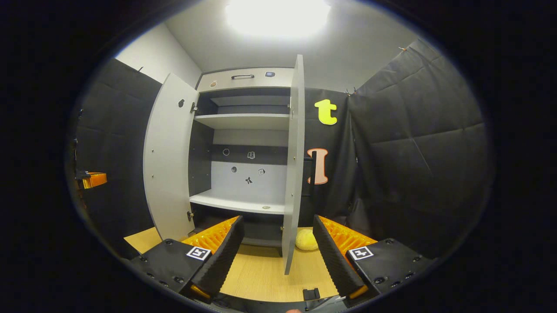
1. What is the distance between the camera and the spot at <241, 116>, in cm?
53.2 cm
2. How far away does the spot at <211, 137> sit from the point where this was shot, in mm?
732 mm
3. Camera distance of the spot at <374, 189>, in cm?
73.5 cm
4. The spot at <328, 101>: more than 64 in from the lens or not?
no
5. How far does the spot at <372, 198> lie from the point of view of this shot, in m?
0.748 m
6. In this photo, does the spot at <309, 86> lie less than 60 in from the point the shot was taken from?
yes
